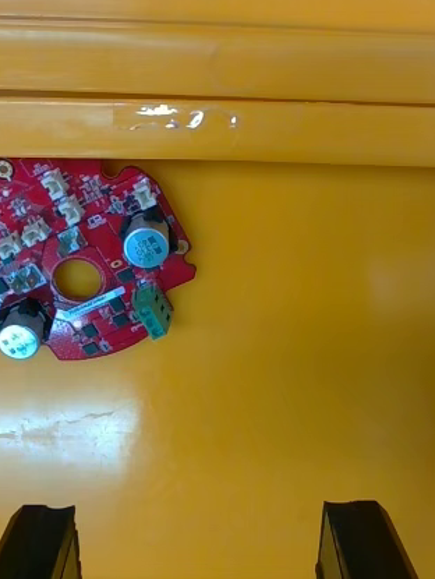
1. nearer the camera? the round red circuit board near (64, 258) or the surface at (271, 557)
round red circuit board near (64, 258)
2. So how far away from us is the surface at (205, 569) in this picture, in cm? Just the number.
28.8
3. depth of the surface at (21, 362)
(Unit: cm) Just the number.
23.8
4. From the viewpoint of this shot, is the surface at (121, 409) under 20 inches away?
Yes.
